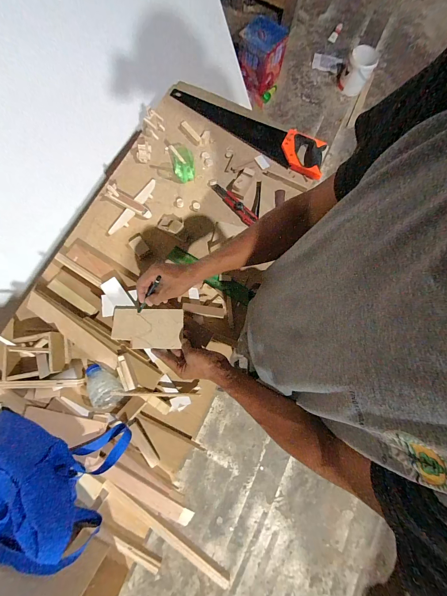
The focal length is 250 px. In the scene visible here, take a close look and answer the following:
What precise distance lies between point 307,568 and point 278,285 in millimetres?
1574

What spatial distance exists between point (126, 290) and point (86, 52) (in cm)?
94.9

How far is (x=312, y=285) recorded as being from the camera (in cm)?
32.4

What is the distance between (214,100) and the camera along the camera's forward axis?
0.808 meters

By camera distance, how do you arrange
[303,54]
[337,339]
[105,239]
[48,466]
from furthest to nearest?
[303,54]
[105,239]
[48,466]
[337,339]

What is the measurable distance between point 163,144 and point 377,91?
6.600 ft

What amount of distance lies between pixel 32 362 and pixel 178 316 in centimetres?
35.9

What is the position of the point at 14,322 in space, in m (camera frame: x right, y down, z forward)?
(-0.518, 0.063, 0.605)

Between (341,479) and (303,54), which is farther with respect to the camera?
(303,54)

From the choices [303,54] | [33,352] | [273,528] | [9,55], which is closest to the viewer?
[33,352]

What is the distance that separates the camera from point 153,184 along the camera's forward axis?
710 mm

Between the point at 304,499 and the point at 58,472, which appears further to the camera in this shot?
the point at 304,499

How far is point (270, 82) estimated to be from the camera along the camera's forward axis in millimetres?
1800

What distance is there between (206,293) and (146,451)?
0.392 meters

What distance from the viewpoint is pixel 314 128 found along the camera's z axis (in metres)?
1.864

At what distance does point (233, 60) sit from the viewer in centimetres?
157.6

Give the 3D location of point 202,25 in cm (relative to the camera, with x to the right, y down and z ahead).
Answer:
(-11.1, -137.6, 131.9)

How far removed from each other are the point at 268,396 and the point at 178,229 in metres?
0.456

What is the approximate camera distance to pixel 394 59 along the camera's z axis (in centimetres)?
187.0

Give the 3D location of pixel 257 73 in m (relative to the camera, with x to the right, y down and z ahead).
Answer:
(0.225, -1.495, 1.733)

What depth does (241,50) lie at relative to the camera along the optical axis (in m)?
1.644

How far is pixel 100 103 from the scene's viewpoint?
1.046 m

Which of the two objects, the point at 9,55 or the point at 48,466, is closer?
the point at 48,466
